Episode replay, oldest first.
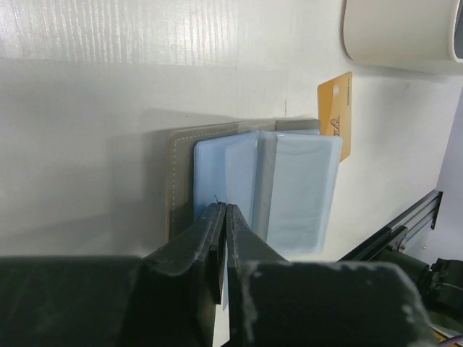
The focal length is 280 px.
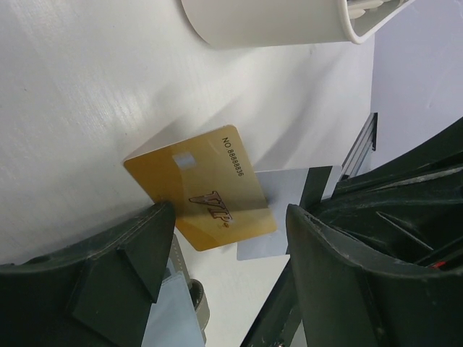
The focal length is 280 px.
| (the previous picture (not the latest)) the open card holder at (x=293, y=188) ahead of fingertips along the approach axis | 1.4 inches |
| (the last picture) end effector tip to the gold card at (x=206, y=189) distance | 0.6 inches |
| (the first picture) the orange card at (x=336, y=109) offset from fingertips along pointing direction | 5.1 inches |
